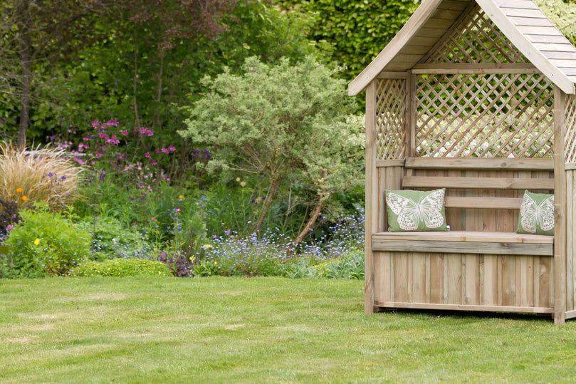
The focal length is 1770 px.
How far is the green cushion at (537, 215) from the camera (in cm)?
1206.6
